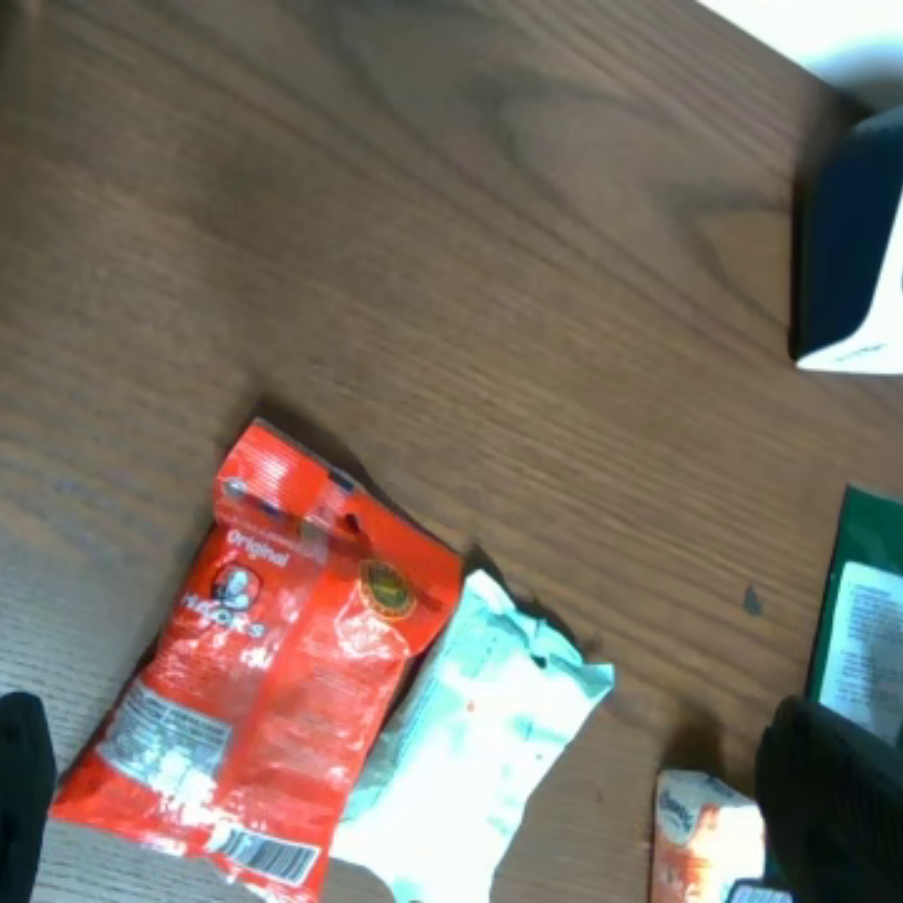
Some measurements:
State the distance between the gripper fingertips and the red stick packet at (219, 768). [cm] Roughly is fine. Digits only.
23
